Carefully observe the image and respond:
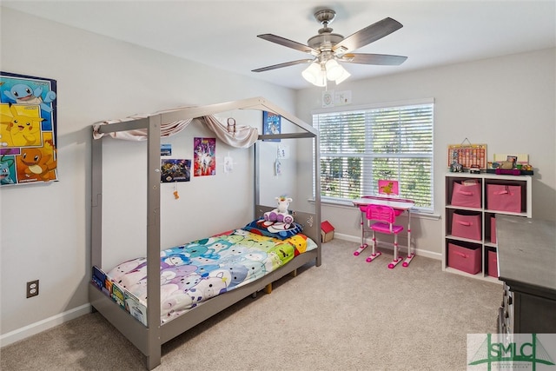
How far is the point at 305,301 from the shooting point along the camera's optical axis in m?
2.81

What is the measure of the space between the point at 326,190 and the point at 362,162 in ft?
2.54

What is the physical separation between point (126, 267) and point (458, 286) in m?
3.26

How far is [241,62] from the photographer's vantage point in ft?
11.2

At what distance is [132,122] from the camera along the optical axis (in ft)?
6.95

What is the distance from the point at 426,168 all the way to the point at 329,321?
2.52 metres

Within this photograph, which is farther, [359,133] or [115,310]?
[359,133]

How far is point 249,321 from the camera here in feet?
8.16

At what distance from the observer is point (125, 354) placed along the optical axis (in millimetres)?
2100

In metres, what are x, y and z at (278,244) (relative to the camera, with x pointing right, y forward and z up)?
(0.00, 3.27, -0.65)

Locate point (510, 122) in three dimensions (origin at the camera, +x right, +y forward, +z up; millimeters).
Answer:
(2577, 3293, 694)

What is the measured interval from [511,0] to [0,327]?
433 cm

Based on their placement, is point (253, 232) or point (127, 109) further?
point (253, 232)

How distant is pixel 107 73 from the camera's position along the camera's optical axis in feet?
8.68

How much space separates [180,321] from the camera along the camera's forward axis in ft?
6.99

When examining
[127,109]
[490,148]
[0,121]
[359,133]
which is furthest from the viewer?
[359,133]

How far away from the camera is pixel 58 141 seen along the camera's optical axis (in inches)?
93.7

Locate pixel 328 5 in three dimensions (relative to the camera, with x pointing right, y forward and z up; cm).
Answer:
(36, 210, 127)

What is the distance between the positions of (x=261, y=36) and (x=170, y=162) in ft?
6.04

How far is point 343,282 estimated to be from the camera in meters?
3.20

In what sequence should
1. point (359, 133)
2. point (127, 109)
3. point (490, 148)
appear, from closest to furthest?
point (127, 109)
point (490, 148)
point (359, 133)

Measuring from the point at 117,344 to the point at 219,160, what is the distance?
7.12ft

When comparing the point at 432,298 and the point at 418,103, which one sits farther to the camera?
the point at 418,103
